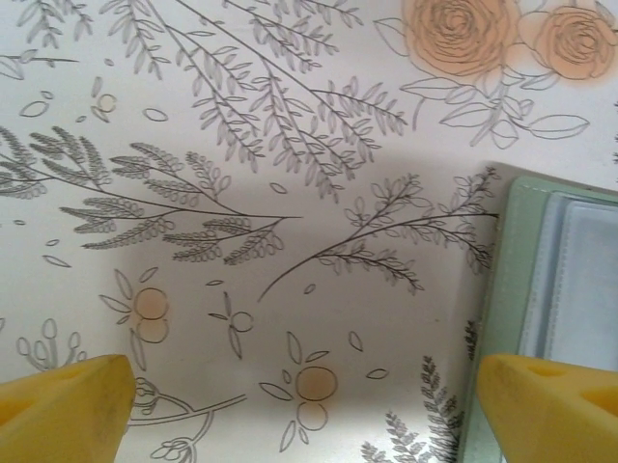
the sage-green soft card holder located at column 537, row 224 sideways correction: right 72 millimetres
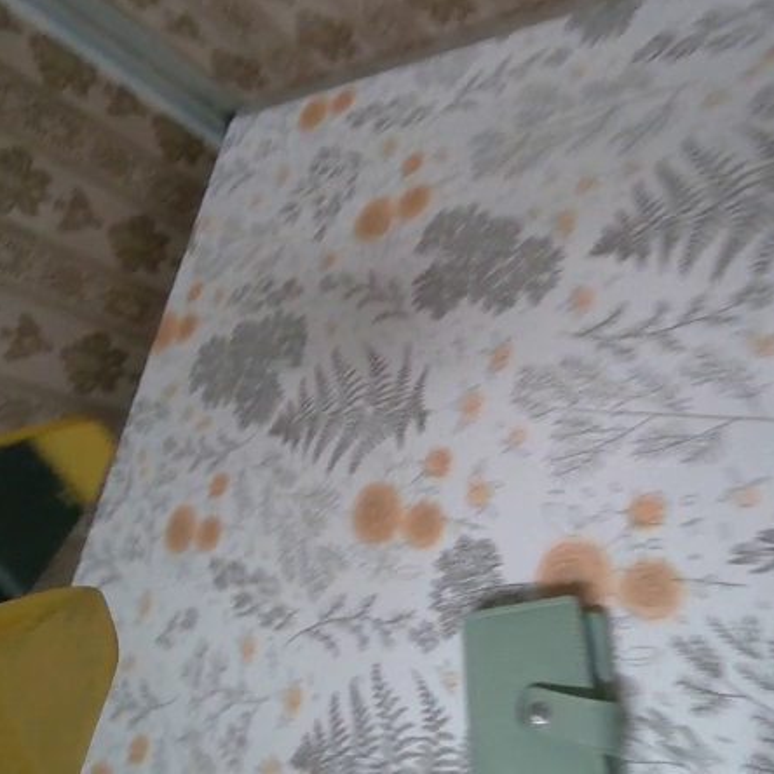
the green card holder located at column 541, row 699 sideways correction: right 47 millimetres
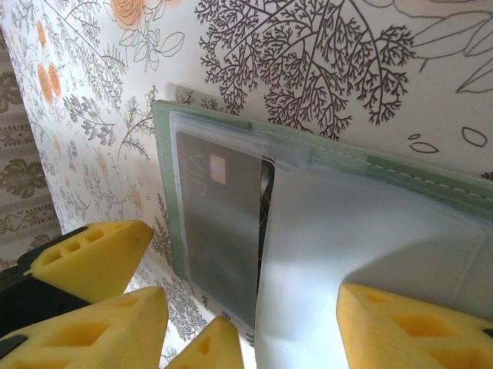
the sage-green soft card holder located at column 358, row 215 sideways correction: right 29 millimetres
